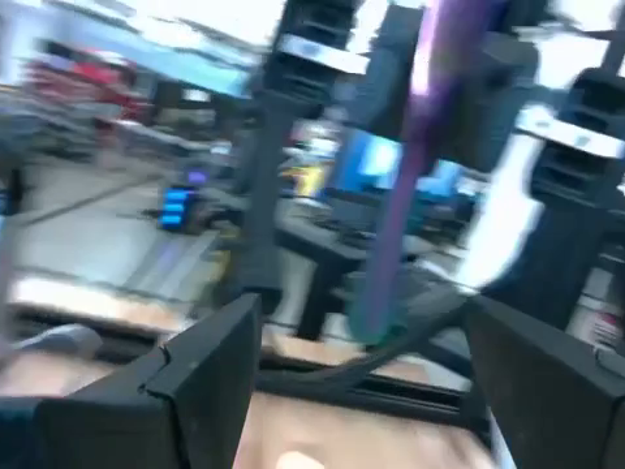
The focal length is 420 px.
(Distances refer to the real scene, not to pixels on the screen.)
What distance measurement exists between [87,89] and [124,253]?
6.950 feet

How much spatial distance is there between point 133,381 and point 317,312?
0.828 meters

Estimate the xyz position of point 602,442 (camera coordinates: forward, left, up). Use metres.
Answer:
(0.060, -0.043, -0.031)

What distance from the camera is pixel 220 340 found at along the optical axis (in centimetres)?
7.8

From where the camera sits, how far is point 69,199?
13.212 ft

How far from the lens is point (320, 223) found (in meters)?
1.022

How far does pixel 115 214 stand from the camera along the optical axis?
4128 mm

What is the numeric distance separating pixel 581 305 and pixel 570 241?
10.4 cm

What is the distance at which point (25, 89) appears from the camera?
4.270 metres

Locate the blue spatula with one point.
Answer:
[409,170]

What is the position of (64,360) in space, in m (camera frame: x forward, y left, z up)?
(0.486, 0.282, -0.143)

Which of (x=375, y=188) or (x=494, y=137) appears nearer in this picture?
(x=494, y=137)

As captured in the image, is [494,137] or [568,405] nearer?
[568,405]

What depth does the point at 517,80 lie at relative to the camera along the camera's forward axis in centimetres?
18.2

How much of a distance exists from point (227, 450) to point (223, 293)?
0.427 metres

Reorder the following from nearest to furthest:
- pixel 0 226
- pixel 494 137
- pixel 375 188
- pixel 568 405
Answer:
pixel 568 405 → pixel 494 137 → pixel 0 226 → pixel 375 188

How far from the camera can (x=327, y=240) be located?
904 millimetres

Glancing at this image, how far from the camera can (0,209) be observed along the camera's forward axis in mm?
384
